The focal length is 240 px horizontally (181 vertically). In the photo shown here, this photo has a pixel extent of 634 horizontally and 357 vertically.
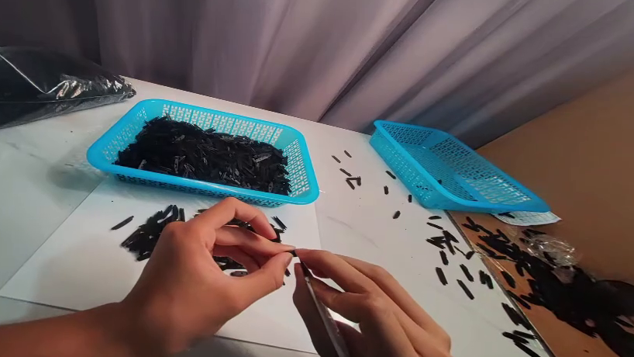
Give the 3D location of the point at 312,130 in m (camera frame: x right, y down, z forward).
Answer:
(-0.008, -0.145, 0.568)

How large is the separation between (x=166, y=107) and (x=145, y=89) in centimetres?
17.7

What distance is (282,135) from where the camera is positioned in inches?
16.79

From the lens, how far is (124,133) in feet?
0.832

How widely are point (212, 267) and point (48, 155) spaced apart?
305 millimetres

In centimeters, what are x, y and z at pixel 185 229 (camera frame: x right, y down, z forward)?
(-8.0, 4.4, 14.4)

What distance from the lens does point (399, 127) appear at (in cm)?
62.2

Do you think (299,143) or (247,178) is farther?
(299,143)

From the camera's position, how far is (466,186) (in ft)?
2.083

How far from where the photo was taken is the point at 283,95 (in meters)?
0.551

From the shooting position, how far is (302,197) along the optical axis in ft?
1.047

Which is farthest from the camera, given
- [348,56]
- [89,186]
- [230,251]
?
[348,56]

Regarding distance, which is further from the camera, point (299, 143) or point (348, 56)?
point (348, 56)

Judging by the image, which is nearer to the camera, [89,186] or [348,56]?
[89,186]

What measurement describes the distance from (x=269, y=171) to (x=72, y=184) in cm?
25.7

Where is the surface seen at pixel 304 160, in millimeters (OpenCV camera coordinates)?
(-17, -35, 370)

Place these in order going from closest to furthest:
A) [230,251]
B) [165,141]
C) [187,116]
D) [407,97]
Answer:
1. [230,251]
2. [165,141]
3. [187,116]
4. [407,97]

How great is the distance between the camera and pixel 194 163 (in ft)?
0.899

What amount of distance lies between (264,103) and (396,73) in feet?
0.929

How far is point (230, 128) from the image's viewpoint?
15.37 inches

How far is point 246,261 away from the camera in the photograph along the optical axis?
0.196m

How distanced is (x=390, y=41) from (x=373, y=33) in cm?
4.1

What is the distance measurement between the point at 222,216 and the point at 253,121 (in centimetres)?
29.0
